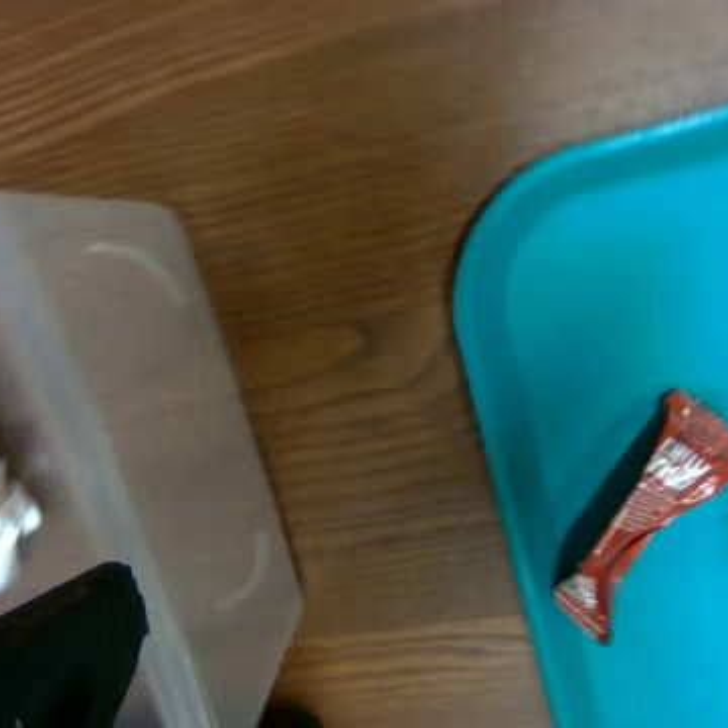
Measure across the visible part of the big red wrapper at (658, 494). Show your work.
Actual size ~ 8.3 cm
Endpoints: (560, 605), (723, 423)
Size in the image = sqrt((723 - 560)**2 + (605 - 423)**2) = 244 px
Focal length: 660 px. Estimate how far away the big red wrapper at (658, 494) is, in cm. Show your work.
Distance = focal length * actual size / size in the image = 660 * 8.3 / 244 = 22.5 cm
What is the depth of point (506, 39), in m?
0.194
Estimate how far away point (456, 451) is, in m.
0.233
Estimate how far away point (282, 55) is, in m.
0.202
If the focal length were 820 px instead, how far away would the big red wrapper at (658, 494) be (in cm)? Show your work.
Distance = focal length * actual size / size in the image = 820 * 8.3 / 244 = 27.9 cm
